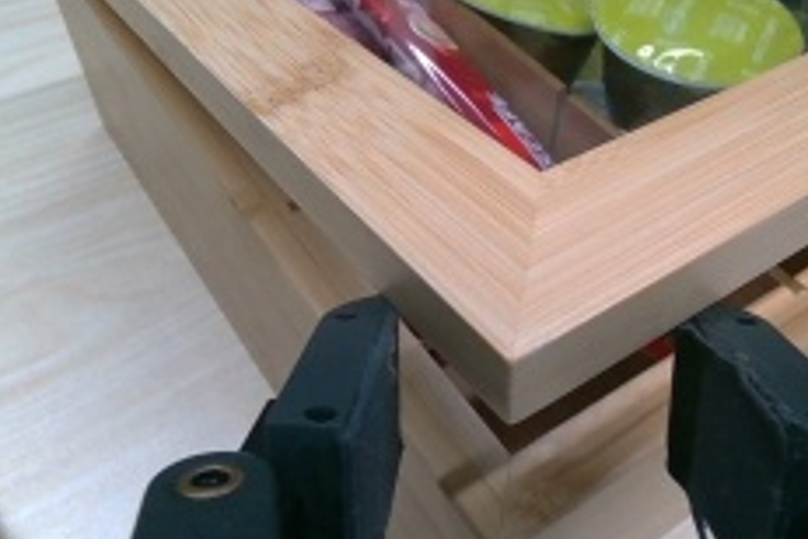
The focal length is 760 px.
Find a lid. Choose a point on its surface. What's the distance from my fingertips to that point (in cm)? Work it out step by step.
Where the fingertips would meet: pixel (540, 373), depth ≈ 11.4 cm
Lid: pixel (694, 26), depth ≈ 18.9 cm
Ahead = object depth - fingertip depth = 18.9 - 11.4 = 7.5 cm
Right of the fingertips ≈ 4.5 cm
Down from the fingertips ≈ -8.1 cm
Total distance = sqrt(ahead^2 + right^2 + down^2) = sqrt(7.5^2 + 4.5^2 + (-8.1)^2) = 11.9 cm
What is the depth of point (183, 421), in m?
0.203
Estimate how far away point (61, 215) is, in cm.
24.6
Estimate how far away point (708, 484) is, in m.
0.089
